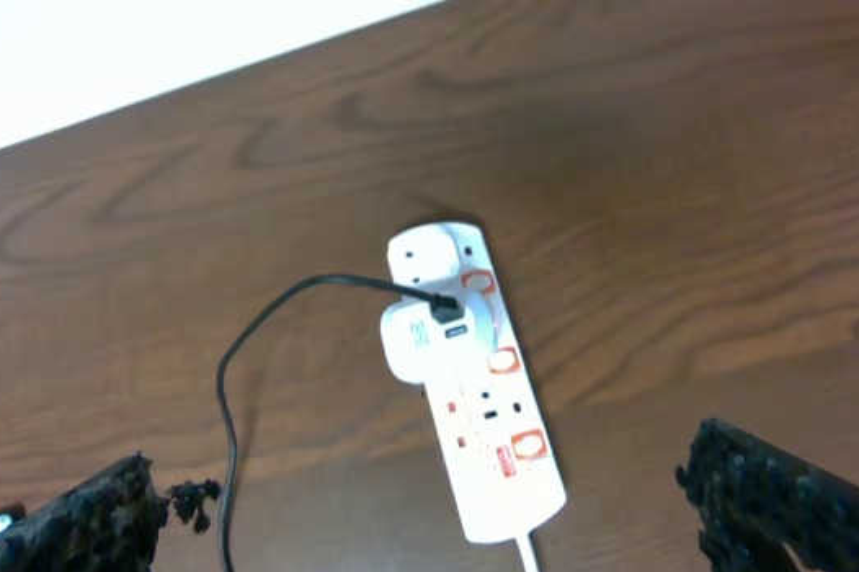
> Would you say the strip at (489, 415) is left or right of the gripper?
right
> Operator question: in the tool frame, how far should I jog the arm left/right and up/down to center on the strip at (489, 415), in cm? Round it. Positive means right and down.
5, 14
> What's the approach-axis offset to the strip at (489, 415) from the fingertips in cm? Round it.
20
